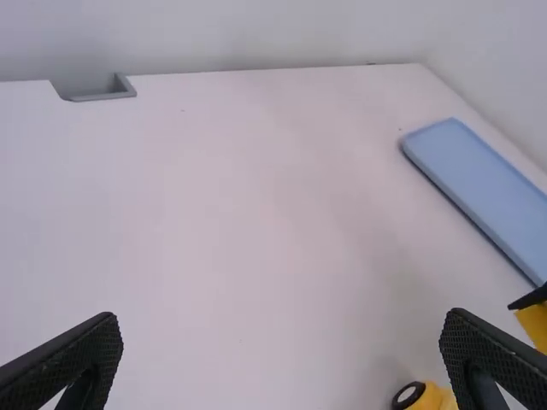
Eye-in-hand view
<question>Estimate the distance that separates point (307,209) and point (413,325). Answer in millimeters. Format: JSON</question>
<answer>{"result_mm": 144}</answer>
<question>I want to know how far point (220,397) is from point (338,377). Answer in millimeters. Format: JSON</question>
<answer>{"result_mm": 88}</answer>
<question>Checking: how far is point (413,325) from my camera right now (millimeters)? Format: JSON</question>
<answer>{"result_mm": 301}</answer>
<question>How far are point (262,15) and point (197,317) from each other (millimeters)? Format: JSON</question>
<answer>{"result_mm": 365}</answer>
